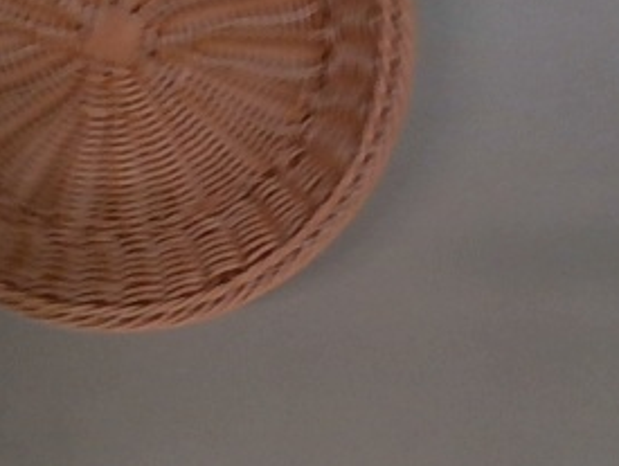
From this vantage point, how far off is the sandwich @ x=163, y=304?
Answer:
I don't see any sandwich in this image.
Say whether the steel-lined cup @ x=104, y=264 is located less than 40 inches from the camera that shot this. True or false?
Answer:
I don't see a steel-lined cup.
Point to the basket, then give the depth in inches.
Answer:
x=111, y=28, 17.4 inches
